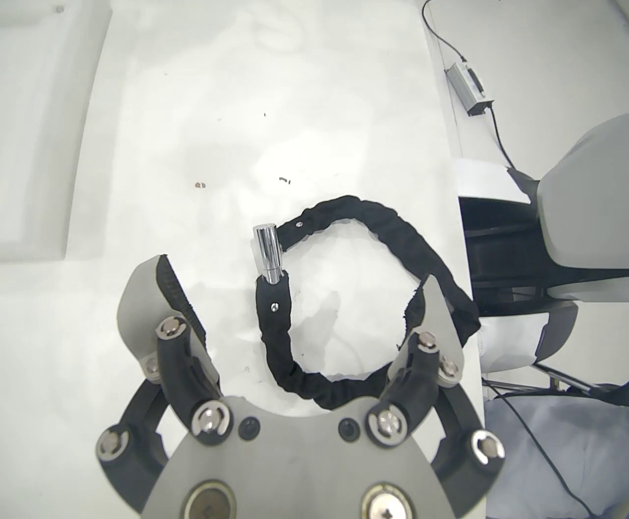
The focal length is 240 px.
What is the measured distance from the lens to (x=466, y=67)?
1129 millimetres

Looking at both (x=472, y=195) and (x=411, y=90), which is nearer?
(x=411, y=90)

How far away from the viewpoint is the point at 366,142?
10.51 inches

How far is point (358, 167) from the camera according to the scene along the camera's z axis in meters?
0.258

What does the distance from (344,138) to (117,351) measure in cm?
29.9

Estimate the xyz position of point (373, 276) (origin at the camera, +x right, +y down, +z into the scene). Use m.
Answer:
(0.072, 0.013, 0.237)

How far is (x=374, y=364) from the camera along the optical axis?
221 mm

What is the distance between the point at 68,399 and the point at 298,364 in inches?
7.29

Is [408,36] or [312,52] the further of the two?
[408,36]

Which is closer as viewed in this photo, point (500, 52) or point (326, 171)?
point (326, 171)

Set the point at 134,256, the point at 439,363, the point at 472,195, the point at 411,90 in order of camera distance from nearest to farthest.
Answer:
1. the point at 439,363
2. the point at 134,256
3. the point at 411,90
4. the point at 472,195

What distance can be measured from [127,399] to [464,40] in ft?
7.044

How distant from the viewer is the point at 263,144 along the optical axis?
24.1 cm

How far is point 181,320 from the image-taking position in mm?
89

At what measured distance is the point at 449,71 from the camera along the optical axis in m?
1.168

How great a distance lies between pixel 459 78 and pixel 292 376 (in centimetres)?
162.5

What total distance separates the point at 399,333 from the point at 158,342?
21.5 cm

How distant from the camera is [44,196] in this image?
167 millimetres

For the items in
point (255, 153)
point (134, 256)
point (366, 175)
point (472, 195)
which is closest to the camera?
point (134, 256)

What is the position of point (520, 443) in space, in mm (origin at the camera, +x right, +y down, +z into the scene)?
(354, 290, 340)

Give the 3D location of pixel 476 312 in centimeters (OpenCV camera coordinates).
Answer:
(16.8, 4.7, 21.9)

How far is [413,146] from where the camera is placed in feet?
0.916

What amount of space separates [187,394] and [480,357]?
0.671 meters
